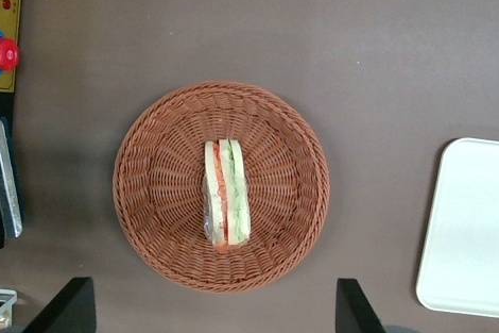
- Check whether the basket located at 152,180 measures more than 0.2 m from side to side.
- Yes
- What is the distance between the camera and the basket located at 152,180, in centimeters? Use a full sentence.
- The distance from the camera to the basket located at 152,180 is 59.9 cm.
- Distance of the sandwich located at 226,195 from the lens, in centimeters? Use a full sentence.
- The sandwich located at 226,195 is at a depth of 51.6 cm.
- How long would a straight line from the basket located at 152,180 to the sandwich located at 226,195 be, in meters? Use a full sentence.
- The real-world distance between the basket located at 152,180 and the sandwich located at 226,195 is approximately 0.140 m.
